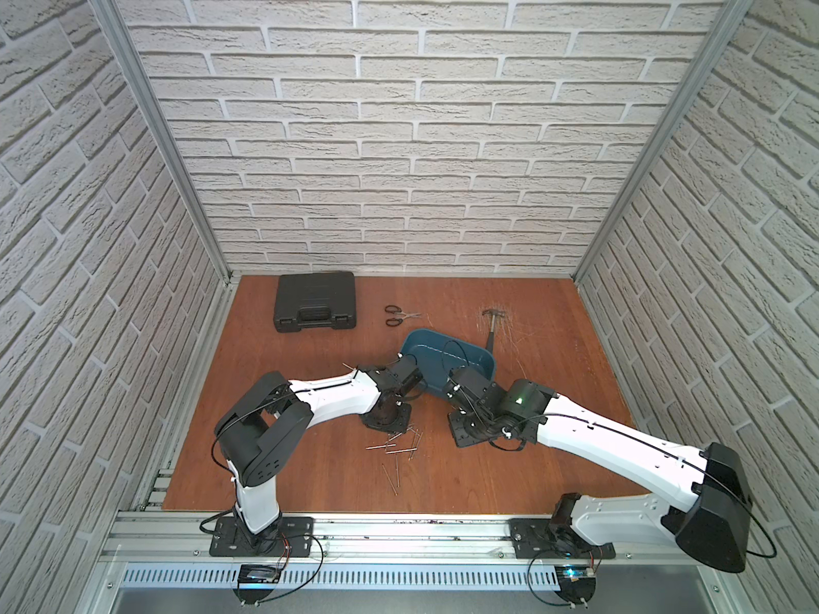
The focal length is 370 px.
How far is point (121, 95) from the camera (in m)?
0.773
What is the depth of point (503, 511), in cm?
79.4
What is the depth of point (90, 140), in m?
0.686
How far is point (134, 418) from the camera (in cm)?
82.4
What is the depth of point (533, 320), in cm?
112.5
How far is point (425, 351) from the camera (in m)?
1.034
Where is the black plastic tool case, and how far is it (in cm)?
(304, 300), 110.5 cm
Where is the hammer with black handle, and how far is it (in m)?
(494, 314), 1.122 m
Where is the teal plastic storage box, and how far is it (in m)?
(436, 355), 1.041 m
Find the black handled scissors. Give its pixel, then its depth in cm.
(392, 321), 111.1 cm
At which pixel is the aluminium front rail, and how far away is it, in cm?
(362, 542), 76.4 cm
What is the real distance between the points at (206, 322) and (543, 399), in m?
1.003
